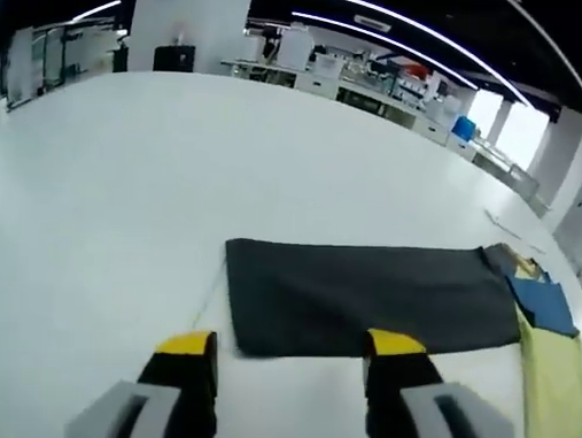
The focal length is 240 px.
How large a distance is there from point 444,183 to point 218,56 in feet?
7.589

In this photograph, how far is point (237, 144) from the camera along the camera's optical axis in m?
0.335

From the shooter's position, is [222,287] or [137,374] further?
[222,287]

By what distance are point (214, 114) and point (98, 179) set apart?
291 millimetres

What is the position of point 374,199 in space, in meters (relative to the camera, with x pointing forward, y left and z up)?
(0.298, -0.108, 0.026)

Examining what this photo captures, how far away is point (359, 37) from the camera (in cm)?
481.5

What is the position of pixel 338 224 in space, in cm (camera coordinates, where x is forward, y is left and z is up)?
(23.6, -4.6, -0.5)

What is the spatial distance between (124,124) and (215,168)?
0.248 m

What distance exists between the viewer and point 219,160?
0.285 metres

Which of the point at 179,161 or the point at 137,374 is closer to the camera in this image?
the point at 137,374

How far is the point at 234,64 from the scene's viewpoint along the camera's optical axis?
199.3 centimetres

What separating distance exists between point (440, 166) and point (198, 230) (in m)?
0.643

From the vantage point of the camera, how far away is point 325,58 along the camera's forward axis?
1879mm

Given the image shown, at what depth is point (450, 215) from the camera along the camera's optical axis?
33.4 cm

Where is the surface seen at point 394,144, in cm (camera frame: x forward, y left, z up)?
(57.7, -27.2, 19.9)

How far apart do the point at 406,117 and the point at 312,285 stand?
2579 millimetres

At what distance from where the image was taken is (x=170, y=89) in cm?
59.4

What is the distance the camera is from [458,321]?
0.547 feet

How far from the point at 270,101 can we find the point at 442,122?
224.7 centimetres

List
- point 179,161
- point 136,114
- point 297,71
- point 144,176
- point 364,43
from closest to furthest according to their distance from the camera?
1. point 144,176
2. point 179,161
3. point 136,114
4. point 297,71
5. point 364,43

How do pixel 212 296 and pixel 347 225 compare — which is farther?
pixel 347 225

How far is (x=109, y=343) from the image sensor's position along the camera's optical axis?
0.318ft

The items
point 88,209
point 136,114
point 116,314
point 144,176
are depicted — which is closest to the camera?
point 116,314
